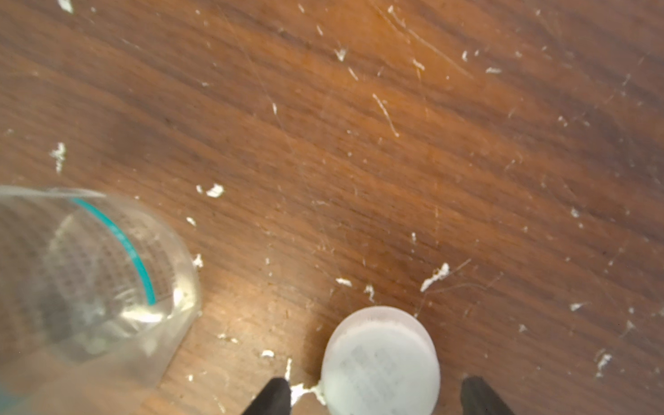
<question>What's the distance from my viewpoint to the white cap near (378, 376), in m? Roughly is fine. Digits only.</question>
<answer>0.10</answer>
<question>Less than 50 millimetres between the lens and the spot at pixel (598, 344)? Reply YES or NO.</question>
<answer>NO.</answer>
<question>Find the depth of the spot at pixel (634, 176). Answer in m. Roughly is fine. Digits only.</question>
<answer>0.10</answer>
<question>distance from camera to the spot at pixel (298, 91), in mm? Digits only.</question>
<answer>112</answer>
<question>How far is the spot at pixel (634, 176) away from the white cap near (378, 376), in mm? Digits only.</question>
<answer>112</answer>
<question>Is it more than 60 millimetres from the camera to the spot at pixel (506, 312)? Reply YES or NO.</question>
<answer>YES.</answer>
